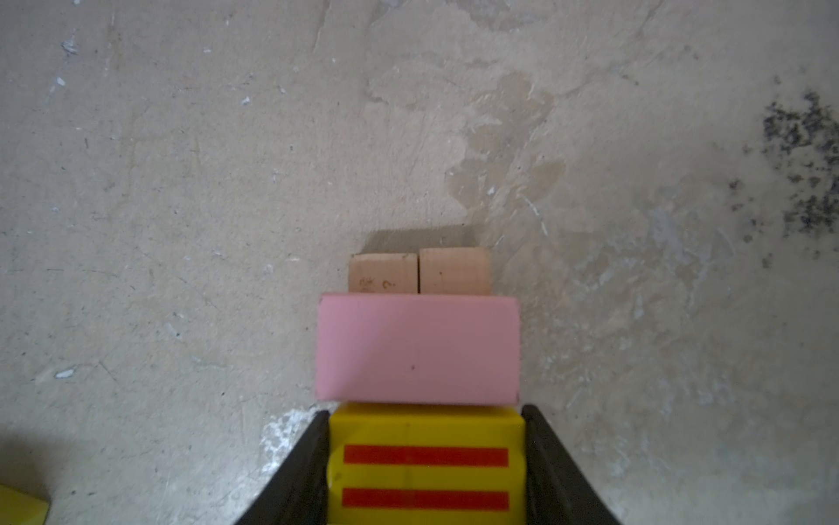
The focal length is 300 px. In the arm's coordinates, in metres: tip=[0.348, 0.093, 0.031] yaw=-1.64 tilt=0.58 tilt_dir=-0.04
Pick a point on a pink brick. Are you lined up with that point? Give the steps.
Pink brick: pixel (417, 348)
Spot straight below the gripper: (415, 429)
Offset right in the picture ≈ 0.000 m
Offset up in the picture ≈ 0.025 m
Picture right, in the arm's axes = (cos(yaw), sin(yaw)) = (cos(-1.64), sin(-1.64)) = (-0.069, -0.998)
Picture up, in the arm's axes = (-sin(yaw), cos(yaw)) = (0.998, -0.069)
Move = offset right × picture right + offset up × picture up = 0.000 × (-0.069, -0.998) + 0.025 × (0.998, -0.069) = (0.025, -0.002) m
Target = tip + move = (0.348, 0.093) + (0.025, -0.002) = (0.373, 0.091) m
Distance to move = √(0.025² + (-0.002)²) = 0.025 m
Lined up (within 0.02 m)? 0.025 ≥ 0.02, so no
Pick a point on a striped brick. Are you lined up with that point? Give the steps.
Striped brick: pixel (426, 467)
Spot straight below the gripper: (415, 429)
Offset right in the picture ≈ 0.002 m
Offset up in the picture ≈ -0.002 m
Picture right, in the arm's axes = (cos(yaw), sin(yaw)) = (cos(-1.64), sin(-1.64)) = (-0.069, -0.998)
Picture up, in the arm's axes = (-sin(yaw), cos(yaw)) = (0.998, -0.069)
Move = offset right × picture right + offset up × picture up = 0.002 × (-0.069, -0.998) + (-0.002) × (0.998, -0.069) = (-0.002, -0.002) m
Target = tip + move = (0.348, 0.093) + (-0.002, -0.002) = (0.346, 0.091) m
Distance to move = √((-0.002)² + (-0.002)²) = 0.003 m
Lined up (within 0.02 m)? 0.003 < 0.02, so yes
